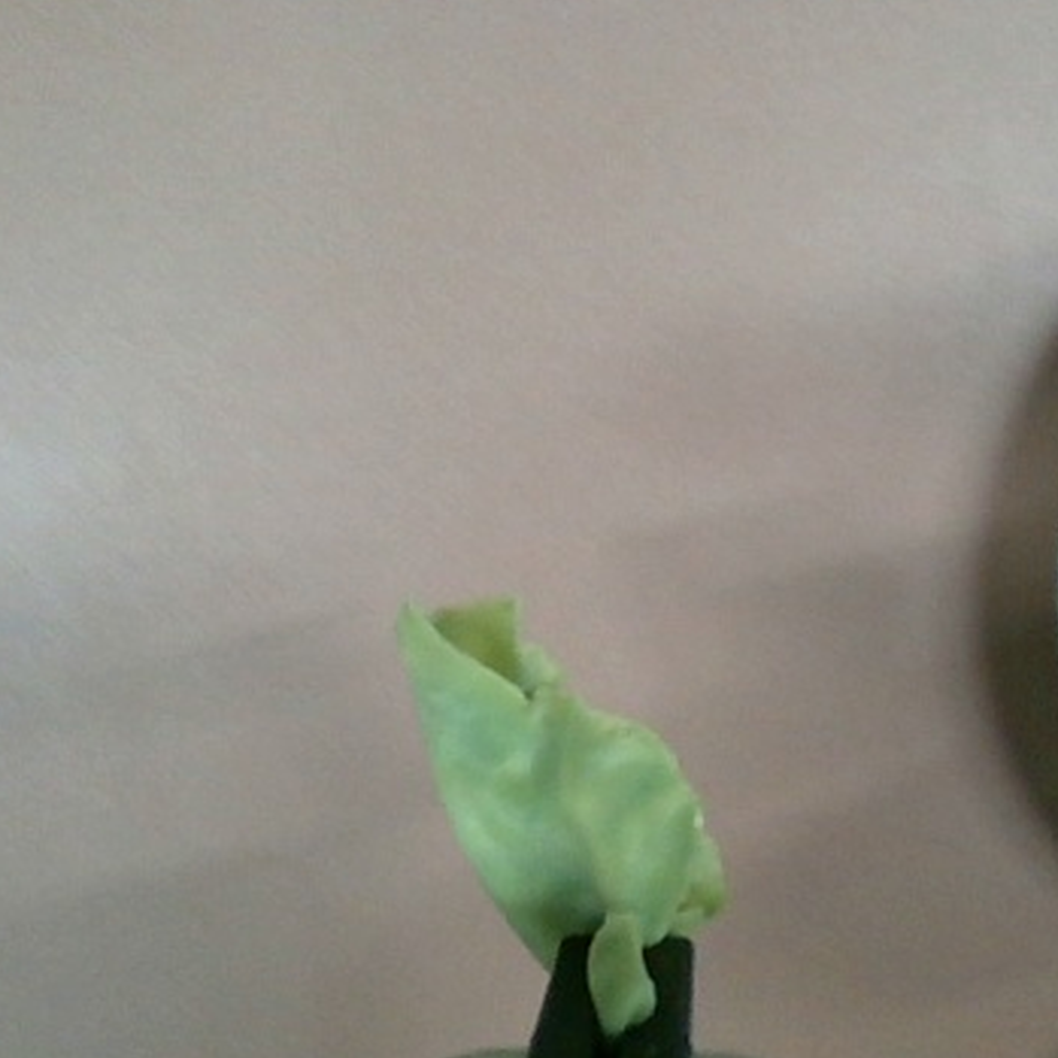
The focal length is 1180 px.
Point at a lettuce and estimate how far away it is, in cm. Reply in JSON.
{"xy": [553, 807], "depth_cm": 14.4}
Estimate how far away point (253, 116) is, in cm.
23.7
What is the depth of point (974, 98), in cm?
25.1
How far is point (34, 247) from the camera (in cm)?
23.7
